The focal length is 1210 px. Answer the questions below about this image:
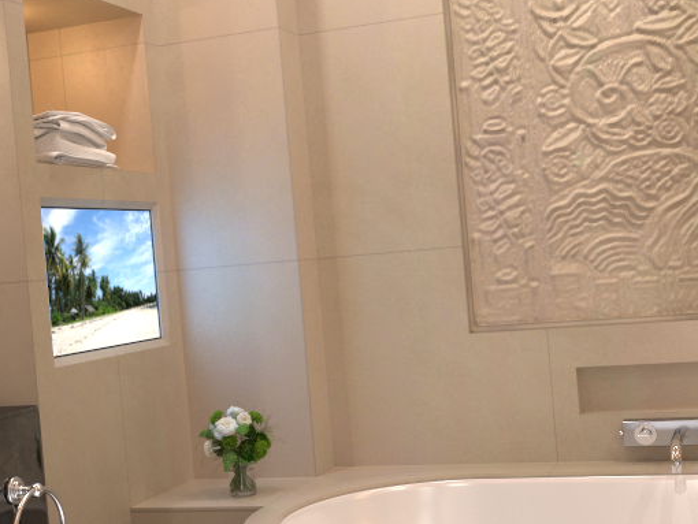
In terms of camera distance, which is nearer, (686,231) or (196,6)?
(686,231)

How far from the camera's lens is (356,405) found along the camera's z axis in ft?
11.3

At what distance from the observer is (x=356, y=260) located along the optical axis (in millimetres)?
3439

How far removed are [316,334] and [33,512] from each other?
1037mm

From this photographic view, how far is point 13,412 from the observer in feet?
8.60

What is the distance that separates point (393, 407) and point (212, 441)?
1.85 feet

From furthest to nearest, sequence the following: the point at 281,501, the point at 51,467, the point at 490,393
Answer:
the point at 490,393
the point at 281,501
the point at 51,467

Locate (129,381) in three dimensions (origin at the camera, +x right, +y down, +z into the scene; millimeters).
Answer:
(-572, 310, 3136)

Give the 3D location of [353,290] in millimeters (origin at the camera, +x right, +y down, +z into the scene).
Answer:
(13, 82, 3444)

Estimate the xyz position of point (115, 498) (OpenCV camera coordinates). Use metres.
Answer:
(-0.59, 0.60, 3.02)

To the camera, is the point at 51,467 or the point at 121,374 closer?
the point at 51,467

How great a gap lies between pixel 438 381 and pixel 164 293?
31.5 inches

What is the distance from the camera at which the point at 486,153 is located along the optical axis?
11.0 ft

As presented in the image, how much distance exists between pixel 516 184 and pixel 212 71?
2.95 ft

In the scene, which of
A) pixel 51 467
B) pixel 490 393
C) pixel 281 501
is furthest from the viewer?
pixel 490 393

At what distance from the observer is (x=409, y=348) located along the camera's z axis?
3397 millimetres

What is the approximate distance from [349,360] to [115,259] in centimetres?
74

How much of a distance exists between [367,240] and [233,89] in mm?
563

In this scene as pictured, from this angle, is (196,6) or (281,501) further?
(196,6)

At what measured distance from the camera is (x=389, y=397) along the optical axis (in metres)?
3.42

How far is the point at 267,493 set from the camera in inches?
124

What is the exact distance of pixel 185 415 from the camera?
3.43 meters

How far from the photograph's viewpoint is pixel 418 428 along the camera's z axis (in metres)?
3.40
